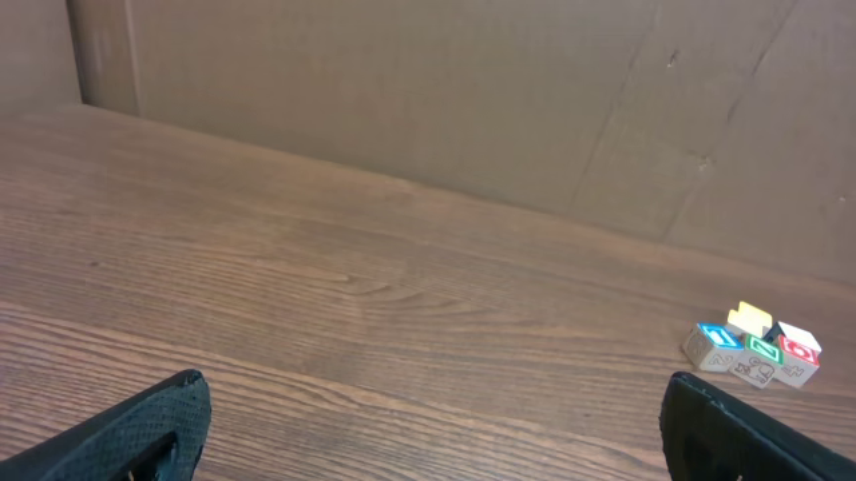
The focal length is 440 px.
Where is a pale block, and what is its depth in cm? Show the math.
Pixel: (759, 362)
Edge pixels: (749, 381), (768, 344)
Apparent span = √((768 - 749)² + (381 - 344)²) = 42 px
Physical span ≈ 3.7 cm
Depth = focal length · physical span / apparent span = 440 · 3.7 / 42 = 38.8 cm
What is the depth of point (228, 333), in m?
0.312
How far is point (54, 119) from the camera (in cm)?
55.4
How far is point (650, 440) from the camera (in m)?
0.308
